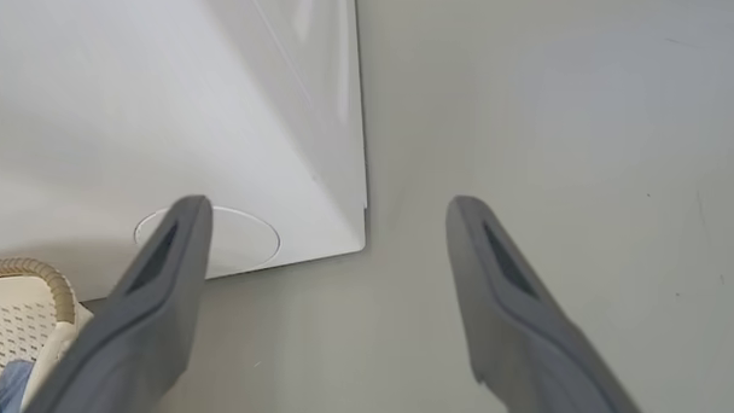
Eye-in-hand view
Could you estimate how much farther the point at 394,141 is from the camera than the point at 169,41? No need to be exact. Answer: 263 millimetres
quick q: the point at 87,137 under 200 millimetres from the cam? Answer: No
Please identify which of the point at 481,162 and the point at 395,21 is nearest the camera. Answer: The point at 481,162
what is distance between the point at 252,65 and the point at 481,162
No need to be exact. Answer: 255 millimetres
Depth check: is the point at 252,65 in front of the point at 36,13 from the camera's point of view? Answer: No
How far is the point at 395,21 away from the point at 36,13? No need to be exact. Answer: 417 millimetres
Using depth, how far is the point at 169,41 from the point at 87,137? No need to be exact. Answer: 99 millimetres
